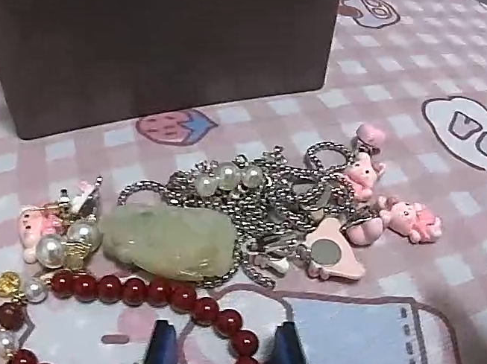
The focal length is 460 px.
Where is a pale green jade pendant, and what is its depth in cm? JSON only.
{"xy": [171, 240], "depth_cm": 13.8}
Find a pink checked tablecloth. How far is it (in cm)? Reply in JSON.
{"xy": [447, 285], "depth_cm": 14.0}
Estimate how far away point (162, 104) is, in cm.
18.6
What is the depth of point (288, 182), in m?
0.163
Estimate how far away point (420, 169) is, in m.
0.174
